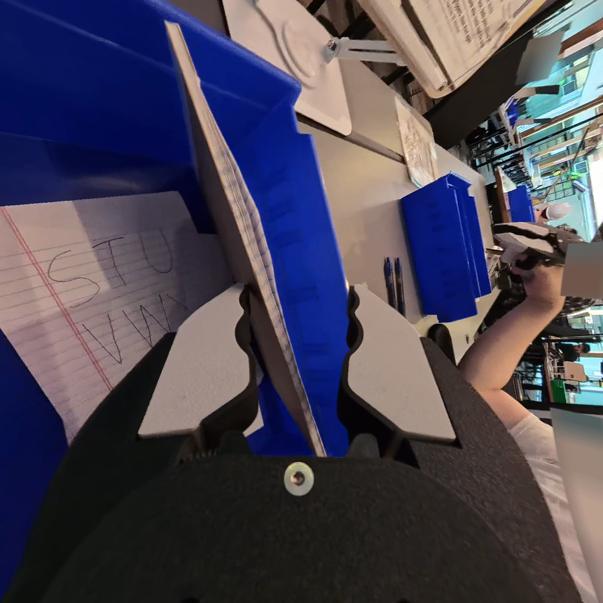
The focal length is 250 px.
1. distance from camera to the blue bin near x=293, y=228, in mm?
199 mm
2. between the notepad near x=241, y=209 and the spot at pixel x=14, y=188 which is further from camera
the spot at pixel x=14, y=188
3. Checking: how far is the spot at pixel x=323, y=90 from my camera right now, in mm?
376 mm
4. What distance is there between the notepad near x=241, y=209 and the blue bin near x=293, y=228, in mm?
88 mm
5. How far away does the spot at pixel x=456, y=588 sit from the point where this was shot, in mm?
38 mm
